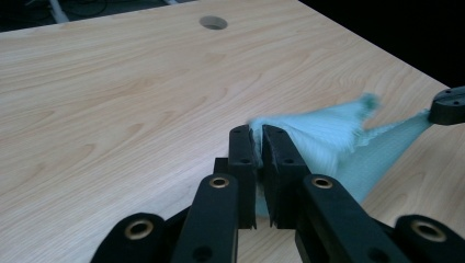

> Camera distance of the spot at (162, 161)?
Maybe 23.2 centimeters.
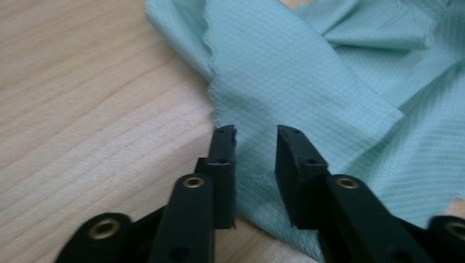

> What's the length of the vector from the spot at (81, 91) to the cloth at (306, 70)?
The distance is about 11.1 centimeters.
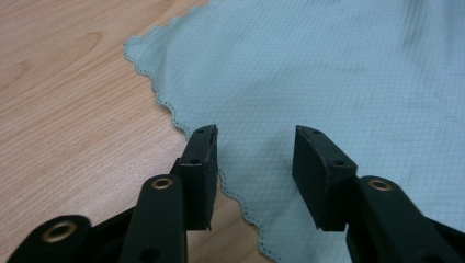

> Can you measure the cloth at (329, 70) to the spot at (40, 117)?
approx 15.6 centimeters
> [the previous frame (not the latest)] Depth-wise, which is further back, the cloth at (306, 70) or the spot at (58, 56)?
The spot at (58, 56) is the more distant one.
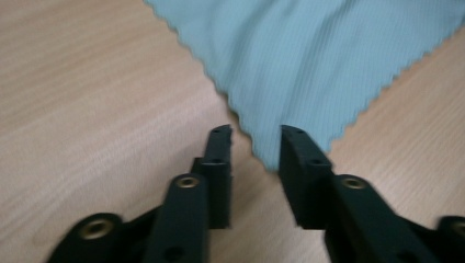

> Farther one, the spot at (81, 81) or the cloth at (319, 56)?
The cloth at (319, 56) is farther.
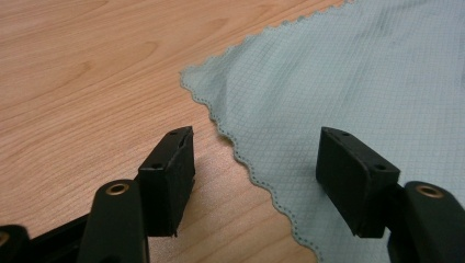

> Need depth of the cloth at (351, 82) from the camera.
13.5 centimeters from the camera.
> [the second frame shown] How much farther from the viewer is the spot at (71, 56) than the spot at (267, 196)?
My estimate is 3.3 centimeters.
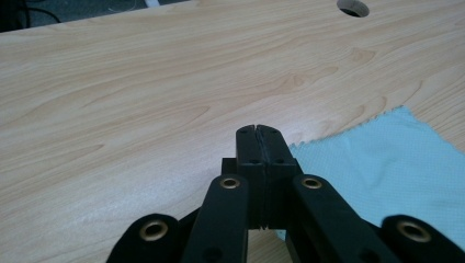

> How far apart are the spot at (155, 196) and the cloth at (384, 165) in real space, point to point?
approx 20.2 centimeters
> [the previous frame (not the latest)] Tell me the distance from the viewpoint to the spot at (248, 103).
The spot at (248, 103) sits about 12.6 centimeters away.
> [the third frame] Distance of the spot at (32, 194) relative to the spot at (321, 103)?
Approximately 14.4 centimeters.
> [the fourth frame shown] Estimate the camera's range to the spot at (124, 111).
It's about 12.8 centimeters away.
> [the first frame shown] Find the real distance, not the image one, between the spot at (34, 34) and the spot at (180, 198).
The distance is about 31.7 centimeters.
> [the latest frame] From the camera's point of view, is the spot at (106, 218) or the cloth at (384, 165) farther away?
I'd go with the cloth at (384, 165).
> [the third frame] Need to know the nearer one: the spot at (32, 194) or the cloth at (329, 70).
The spot at (32, 194) sits closer.
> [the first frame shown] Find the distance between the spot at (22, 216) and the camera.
It's 18.3 centimeters away.
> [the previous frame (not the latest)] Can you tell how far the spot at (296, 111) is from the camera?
Estimated at 12.5 centimeters.
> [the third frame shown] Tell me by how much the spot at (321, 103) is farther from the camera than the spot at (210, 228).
By about 2.3 centimeters.
